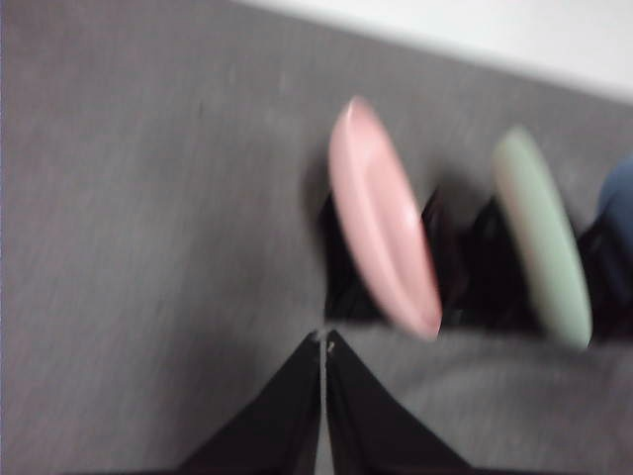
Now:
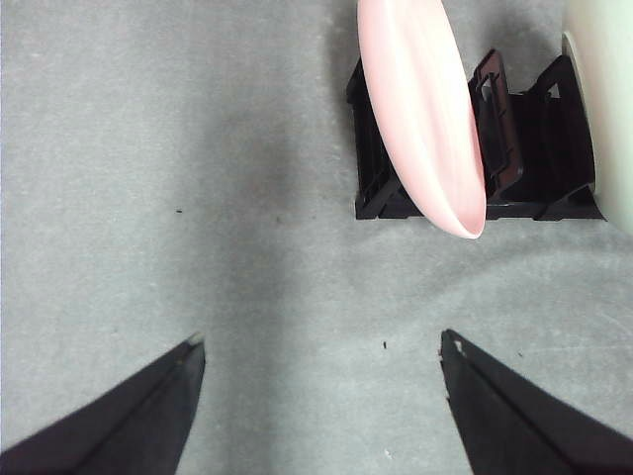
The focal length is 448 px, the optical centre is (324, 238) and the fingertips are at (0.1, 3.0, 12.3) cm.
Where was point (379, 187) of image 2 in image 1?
[345, 290]
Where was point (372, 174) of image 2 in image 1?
[340, 278]
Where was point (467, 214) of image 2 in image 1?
[425, 313]
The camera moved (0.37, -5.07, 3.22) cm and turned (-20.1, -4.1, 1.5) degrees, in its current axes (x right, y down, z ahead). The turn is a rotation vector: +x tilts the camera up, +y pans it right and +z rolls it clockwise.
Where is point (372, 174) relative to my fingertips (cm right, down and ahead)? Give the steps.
Match in image 1: (340, 278)
Lens distortion: small
Without the rotation = (340, 278) rotated by (20.1, 4.1, -1.5) degrees = (373, 117)
Parallax in y = 117 - 174 = -57 px
Pixels from centre = 117 - 238 = -121 px
Depth = (focal length * move down - pixels from centre * move ahead) / parallax = (448 * (-5.07) - (-121) * 3.22) / (-57) = (-2271.36 - (-389.62)) / (-57) = -1881.74 / (-57) = 33.0 cm
Right of the camera = (x - centre x) * depth / focal length = (372 - 324) * 33.0 / 448 = 3.5 cm
Down from the camera = (y - centre y) * depth / focal length = (174 - 238) * 33.0 / 448 = -4.7 cm
Offset = (right, down, depth) - fingertips = (3.5, -4.7, 33.0) - (0.1, 3.0, 12.3) = (3.4, -7.7, 20.7) cm
Between the fingers? no
